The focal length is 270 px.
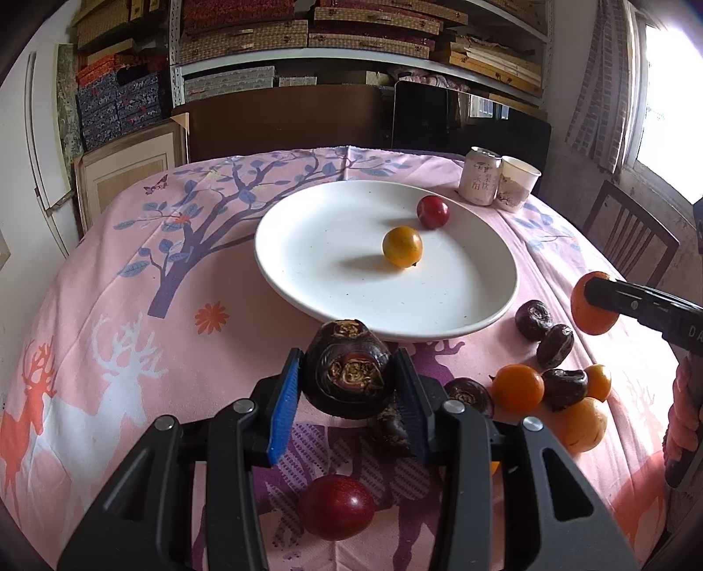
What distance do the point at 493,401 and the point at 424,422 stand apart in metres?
0.125

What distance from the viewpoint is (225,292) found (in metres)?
0.227

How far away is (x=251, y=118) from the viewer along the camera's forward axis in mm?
892

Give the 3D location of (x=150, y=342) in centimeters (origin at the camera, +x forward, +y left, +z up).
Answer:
(18.0, 16.6, -4.5)

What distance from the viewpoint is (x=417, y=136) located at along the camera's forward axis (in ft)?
3.280

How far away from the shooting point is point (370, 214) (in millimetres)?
325

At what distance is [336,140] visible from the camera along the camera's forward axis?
3.356 feet

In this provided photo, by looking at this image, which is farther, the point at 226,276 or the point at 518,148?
the point at 518,148

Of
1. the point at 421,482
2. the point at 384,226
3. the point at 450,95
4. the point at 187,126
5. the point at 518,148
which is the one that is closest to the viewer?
the point at 421,482

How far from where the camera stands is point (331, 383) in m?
0.104

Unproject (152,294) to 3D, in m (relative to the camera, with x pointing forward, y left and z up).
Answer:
(0.218, 0.193, -0.005)

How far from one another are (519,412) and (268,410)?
0.539 ft

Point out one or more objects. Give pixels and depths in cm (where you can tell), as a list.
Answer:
- red plum [433, 212]: 29.3 cm
- orange mandarin [591, 303]
- white plate [325, 281]: 23.4 cm
- small orange kumquat [402, 247]: 23.4 cm
- dark water chestnut [347, 374]
- chair [628, 237]

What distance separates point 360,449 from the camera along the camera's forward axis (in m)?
0.143

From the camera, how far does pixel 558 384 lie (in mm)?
145

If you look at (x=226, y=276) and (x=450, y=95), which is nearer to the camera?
(x=226, y=276)

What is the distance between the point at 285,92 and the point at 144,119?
681mm

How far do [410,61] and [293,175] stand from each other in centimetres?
99.5
